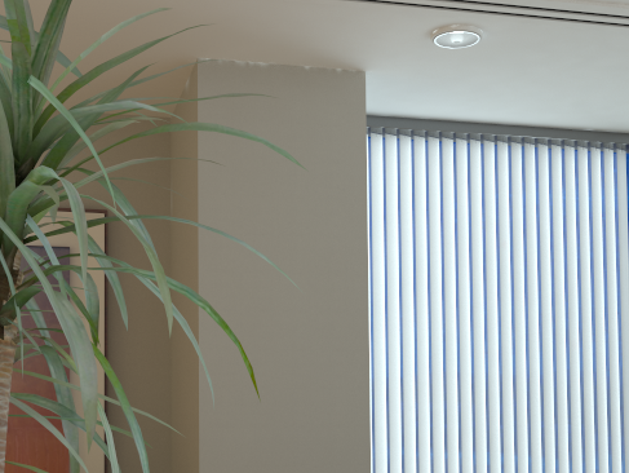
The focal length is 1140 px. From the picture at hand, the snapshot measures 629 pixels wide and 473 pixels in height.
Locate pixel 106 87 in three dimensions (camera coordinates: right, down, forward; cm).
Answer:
(-101, -71, 568)

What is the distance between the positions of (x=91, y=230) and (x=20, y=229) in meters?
4.82

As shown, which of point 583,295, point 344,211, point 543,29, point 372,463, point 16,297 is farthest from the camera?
point 583,295

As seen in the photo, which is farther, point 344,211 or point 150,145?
point 150,145

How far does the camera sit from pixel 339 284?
17.3 feet

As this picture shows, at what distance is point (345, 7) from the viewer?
4.74m

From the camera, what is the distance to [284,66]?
539 cm

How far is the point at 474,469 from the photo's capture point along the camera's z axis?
20.0 ft

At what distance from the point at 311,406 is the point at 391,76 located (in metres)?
1.63

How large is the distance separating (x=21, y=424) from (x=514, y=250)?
2.81 meters

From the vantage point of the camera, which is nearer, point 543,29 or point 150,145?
point 543,29

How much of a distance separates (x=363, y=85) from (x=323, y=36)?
1.59 ft

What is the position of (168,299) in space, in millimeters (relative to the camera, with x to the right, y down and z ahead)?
(-142, 61, 1110)

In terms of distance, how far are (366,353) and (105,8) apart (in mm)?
1868

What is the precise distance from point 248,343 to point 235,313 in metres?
0.15

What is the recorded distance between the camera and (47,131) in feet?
3.94

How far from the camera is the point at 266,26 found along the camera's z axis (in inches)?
194

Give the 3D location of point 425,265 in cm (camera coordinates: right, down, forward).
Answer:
(60, 16, 621)

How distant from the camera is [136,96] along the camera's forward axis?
5823 mm

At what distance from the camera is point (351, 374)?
5.19m

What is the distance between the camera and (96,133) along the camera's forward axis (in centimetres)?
141

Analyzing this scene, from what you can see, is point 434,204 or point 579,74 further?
point 434,204

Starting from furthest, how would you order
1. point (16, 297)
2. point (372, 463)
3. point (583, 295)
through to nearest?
point (583, 295) → point (372, 463) → point (16, 297)
